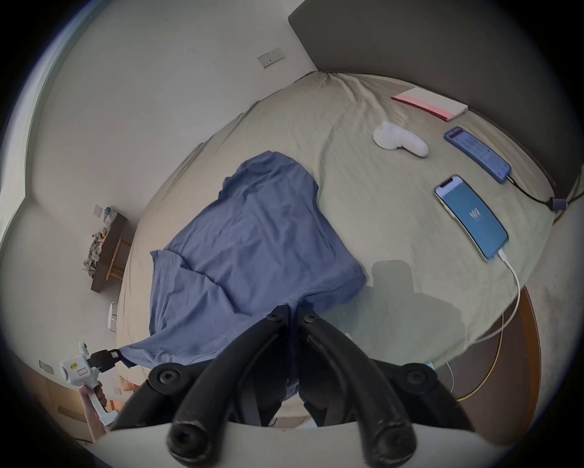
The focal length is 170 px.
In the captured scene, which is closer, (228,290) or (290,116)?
(228,290)

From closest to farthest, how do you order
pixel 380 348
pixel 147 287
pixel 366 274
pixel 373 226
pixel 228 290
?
pixel 380 348, pixel 366 274, pixel 373 226, pixel 228 290, pixel 147 287

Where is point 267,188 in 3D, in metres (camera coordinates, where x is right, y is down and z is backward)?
(-0.061, -0.112, -0.416)

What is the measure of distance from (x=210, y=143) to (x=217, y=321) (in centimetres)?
112.6

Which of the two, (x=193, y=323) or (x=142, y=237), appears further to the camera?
(x=142, y=237)

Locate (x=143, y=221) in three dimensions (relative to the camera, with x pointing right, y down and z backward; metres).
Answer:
(-1.260, -0.104, -1.113)

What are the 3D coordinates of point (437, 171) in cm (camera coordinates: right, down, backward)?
(26.6, -11.5, -23.0)

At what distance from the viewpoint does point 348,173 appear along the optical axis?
325mm

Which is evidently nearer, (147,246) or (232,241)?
(232,241)

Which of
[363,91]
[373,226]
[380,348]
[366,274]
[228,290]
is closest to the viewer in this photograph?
[380,348]

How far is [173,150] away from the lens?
1098mm

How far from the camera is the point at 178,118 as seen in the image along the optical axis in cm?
92.2

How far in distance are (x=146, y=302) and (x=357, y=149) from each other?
887 mm

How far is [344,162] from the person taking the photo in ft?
1.124

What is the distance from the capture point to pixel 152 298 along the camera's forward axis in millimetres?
466

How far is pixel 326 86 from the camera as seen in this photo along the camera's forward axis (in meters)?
0.622

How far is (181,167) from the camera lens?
1107 mm

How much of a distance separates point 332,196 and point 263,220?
0.154 meters

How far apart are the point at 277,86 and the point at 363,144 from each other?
1120 mm

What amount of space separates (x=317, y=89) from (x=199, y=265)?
35.88 inches

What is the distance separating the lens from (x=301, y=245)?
0.296 meters

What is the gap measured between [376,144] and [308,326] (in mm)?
392

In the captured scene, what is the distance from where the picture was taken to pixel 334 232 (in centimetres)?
28.0
